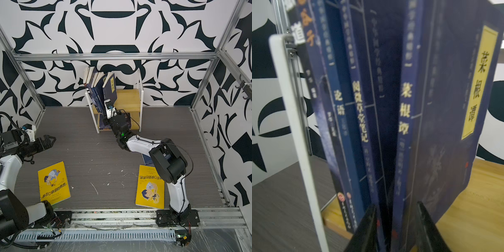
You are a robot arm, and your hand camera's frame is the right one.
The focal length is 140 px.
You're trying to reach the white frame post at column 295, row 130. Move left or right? Left.
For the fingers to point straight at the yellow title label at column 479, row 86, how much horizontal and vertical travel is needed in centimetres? 8cm right / 6cm up.
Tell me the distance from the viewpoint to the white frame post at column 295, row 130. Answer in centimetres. 11cm.
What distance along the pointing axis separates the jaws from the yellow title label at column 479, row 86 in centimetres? 7cm.
